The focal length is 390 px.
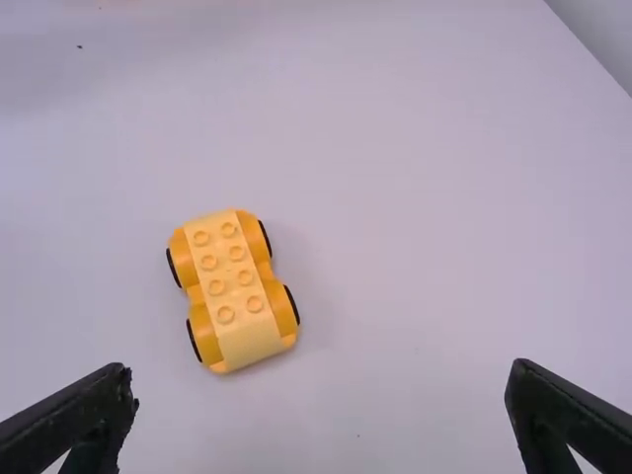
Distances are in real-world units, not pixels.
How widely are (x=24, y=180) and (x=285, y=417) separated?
0.244m

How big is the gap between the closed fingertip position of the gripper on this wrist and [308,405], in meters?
0.141

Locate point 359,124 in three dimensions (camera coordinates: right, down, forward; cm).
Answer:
(3.5, -9.7, 32.1)

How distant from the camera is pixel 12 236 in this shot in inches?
9.95

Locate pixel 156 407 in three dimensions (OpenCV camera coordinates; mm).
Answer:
(-90, 93, 215)

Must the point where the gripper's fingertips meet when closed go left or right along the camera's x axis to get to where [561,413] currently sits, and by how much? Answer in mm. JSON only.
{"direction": "right", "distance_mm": 46}

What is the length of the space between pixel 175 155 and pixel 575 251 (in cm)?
30.8

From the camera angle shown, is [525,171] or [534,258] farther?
[525,171]

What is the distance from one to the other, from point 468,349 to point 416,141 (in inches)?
6.62

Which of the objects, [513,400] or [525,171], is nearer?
[513,400]

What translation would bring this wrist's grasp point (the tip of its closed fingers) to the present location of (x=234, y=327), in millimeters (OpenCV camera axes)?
(-44, 10, 106)

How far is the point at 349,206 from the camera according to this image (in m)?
0.284

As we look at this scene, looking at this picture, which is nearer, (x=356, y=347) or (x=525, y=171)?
(x=356, y=347)

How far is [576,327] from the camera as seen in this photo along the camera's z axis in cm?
25.8

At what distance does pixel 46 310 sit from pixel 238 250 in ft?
0.418

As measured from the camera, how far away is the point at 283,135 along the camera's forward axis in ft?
1.013

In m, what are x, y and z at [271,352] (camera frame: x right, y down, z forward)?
(-0.026, 0.061, 0.214)

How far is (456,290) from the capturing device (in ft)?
0.859

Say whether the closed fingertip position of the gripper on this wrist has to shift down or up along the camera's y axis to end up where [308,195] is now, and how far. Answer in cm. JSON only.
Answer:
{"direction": "up", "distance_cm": 6.9}

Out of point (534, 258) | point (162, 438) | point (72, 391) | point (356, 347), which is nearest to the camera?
point (72, 391)

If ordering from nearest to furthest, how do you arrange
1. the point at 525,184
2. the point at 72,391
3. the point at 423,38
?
the point at 72,391 < the point at 525,184 < the point at 423,38

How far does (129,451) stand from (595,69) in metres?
0.510

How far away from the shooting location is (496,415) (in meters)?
0.228

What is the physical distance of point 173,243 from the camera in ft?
0.726

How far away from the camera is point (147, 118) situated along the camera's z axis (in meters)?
0.305

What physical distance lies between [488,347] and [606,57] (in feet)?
1.207

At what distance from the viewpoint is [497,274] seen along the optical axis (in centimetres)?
27.0
